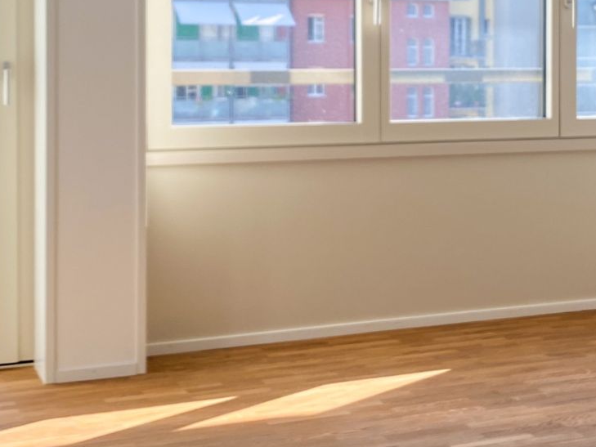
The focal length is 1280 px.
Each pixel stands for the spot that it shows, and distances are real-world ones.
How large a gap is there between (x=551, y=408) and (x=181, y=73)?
1.85m

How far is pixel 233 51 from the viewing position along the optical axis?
4.79m

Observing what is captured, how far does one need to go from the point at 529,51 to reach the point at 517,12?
0.17 meters

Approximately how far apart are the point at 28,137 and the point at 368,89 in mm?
1277

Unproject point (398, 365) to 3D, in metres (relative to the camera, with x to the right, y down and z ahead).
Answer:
(0.35, 0.49, 4.47)

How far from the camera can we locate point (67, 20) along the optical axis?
4.22 m

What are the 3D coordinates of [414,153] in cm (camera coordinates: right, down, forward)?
(46, -27, 501)

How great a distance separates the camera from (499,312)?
5.20 m

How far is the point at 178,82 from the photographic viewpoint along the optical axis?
4743 mm

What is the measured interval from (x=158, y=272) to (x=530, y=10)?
186 centimetres

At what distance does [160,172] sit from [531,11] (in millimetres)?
1690

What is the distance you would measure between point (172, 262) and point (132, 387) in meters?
0.62

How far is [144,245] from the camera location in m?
4.41

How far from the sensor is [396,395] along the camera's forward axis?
4.06 m

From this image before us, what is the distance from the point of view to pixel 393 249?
505 centimetres

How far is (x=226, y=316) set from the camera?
4848mm

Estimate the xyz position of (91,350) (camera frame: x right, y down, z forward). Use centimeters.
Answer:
(-67, 41, 440)

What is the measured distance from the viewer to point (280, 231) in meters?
4.89
